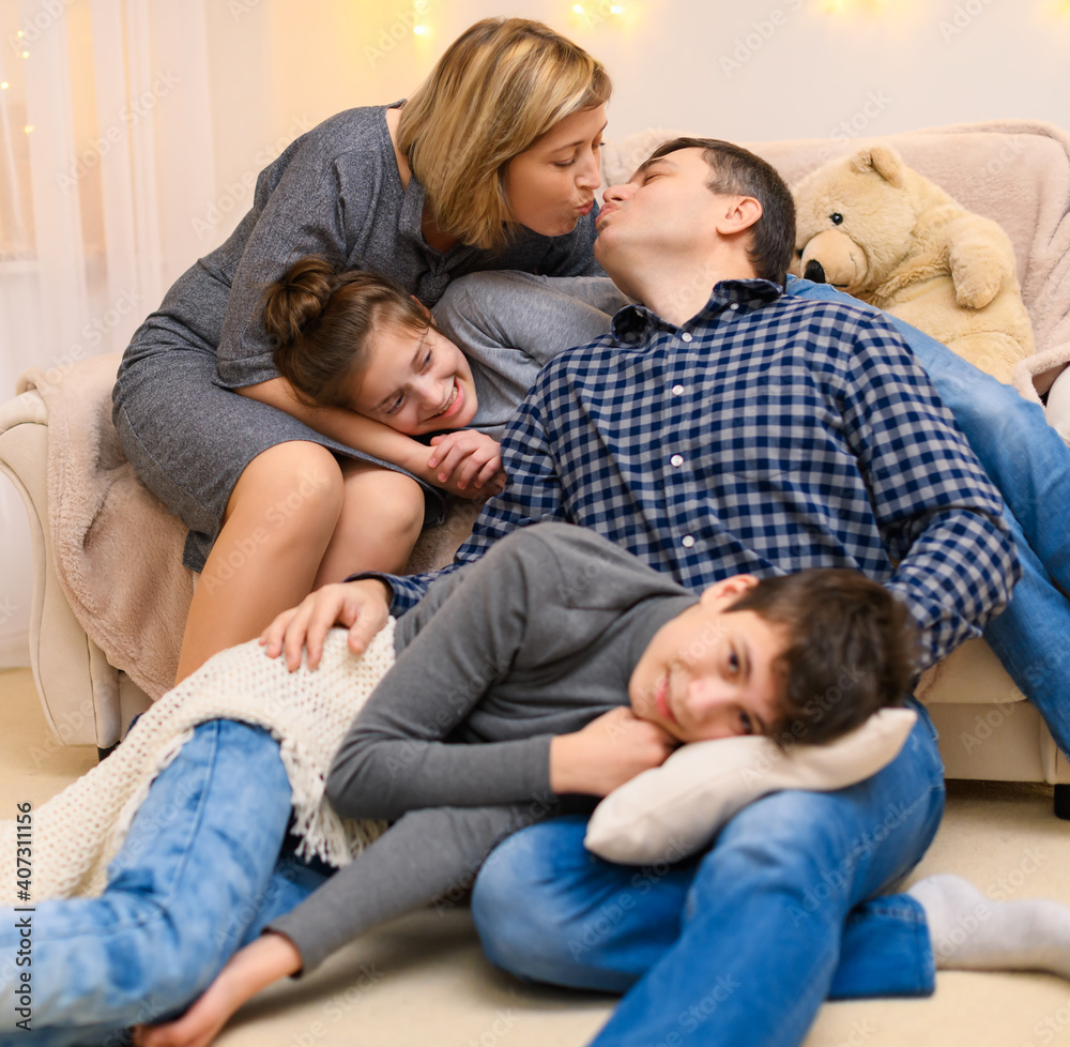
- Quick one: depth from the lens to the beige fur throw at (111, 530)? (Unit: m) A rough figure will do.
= 2.45
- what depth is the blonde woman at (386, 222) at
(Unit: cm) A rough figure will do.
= 245
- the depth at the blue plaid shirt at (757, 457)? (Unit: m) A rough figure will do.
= 2.08
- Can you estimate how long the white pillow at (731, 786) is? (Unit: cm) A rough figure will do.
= 39
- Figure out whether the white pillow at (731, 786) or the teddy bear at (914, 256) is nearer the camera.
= white pillow
